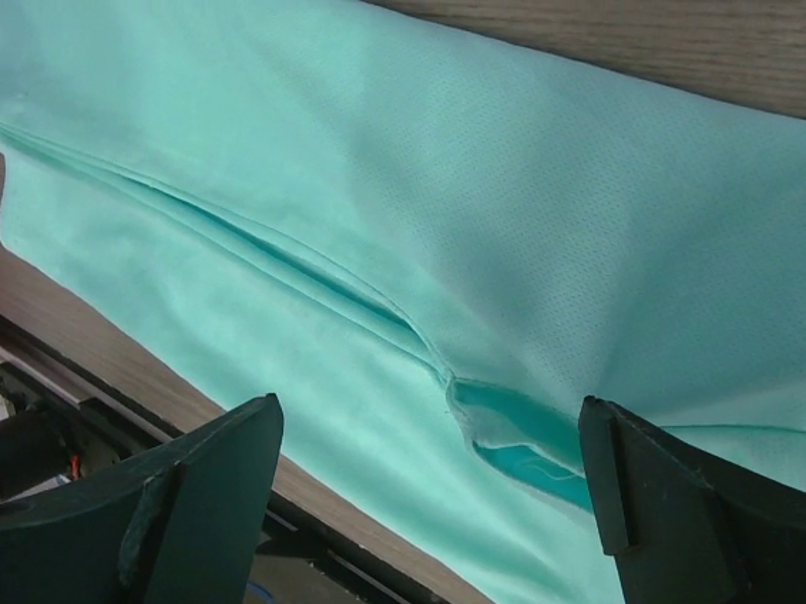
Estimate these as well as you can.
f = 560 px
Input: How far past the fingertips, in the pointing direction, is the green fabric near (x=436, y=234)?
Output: 8.3 centimetres
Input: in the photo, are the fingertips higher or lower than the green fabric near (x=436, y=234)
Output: lower
